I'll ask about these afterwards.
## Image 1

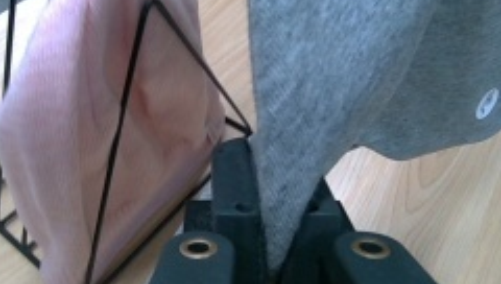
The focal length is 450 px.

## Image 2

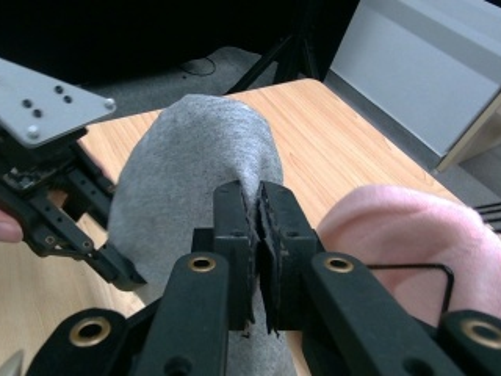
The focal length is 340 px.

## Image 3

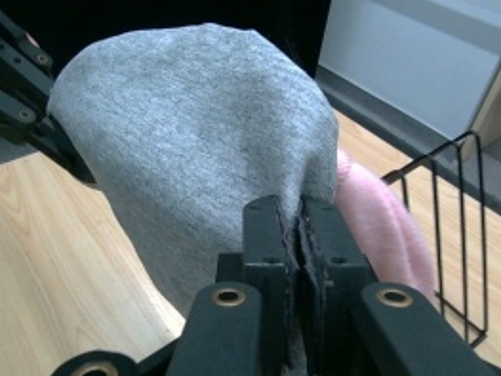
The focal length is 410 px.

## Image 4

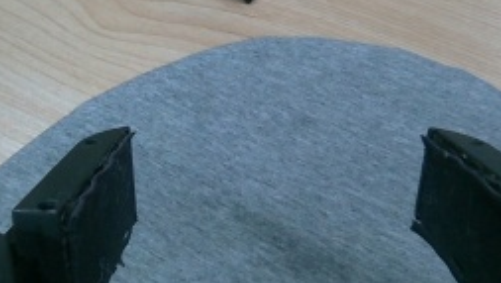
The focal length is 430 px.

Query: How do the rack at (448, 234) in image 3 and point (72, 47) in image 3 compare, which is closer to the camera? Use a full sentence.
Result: Measured from the camera, the closer of the rack at (448, 234) in image 3 and point (72, 47) in image 3 is the rack at (448, 234) in image 3.
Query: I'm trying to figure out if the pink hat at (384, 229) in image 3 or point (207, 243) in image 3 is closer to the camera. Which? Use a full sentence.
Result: Checking the pink hat at (384, 229) in image 3 against point (207, 243) in image 3, the one with less depth is point (207, 243) in image 3.
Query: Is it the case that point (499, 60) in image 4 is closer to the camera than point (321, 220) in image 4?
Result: no
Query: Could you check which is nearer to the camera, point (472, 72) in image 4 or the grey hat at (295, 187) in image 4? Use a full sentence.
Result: From the camera's viewpoint, the closer of point (472, 72) in image 4 and the grey hat at (295, 187) in image 4 is the grey hat at (295, 187) in image 4.
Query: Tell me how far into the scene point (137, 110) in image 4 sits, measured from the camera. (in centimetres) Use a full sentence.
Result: In camera coordinates, point (137, 110) in image 4 has a depth of 16.4cm.
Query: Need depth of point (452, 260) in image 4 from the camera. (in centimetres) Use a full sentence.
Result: Point (452, 260) in image 4 is at a depth of 8.9cm.
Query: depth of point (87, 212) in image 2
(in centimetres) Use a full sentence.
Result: Relative to the camera, point (87, 212) in image 2 sits at a depth of 23.9cm.
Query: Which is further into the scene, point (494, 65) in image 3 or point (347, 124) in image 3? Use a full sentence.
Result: Of point (494, 65) in image 3 and point (347, 124) in image 3, the one sitting further away is point (494, 65) in image 3.
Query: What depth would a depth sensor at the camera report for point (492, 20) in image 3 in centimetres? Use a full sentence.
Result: In camera coordinates, point (492, 20) in image 3 has a depth of 126.2cm.
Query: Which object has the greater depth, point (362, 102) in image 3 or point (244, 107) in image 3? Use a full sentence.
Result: When point (362, 102) in image 3 and point (244, 107) in image 3 are compared by camera distance, the farther is point (362, 102) in image 3.
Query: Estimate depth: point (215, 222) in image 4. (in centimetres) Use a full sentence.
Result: In camera coordinates, point (215, 222) in image 4 has a depth of 14.7cm.
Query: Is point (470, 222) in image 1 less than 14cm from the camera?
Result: no
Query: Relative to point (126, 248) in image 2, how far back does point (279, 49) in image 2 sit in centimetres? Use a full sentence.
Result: Seen from the camera, point (279, 49) in image 2 lies further off than point (126, 248) in image 2 by about 129.1cm.
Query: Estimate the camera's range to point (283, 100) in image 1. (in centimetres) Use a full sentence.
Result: In camera coordinates, point (283, 100) in image 1 has a depth of 7.6cm.
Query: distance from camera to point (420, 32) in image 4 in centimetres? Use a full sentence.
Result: The camera sees point (420, 32) in image 4 at a depth of 20.1cm.
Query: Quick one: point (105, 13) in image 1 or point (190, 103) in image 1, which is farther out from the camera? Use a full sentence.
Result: In terms of distance to the camera, between point (190, 103) in image 1 and point (105, 13) in image 1 the larger belongs to point (190, 103) in image 1.
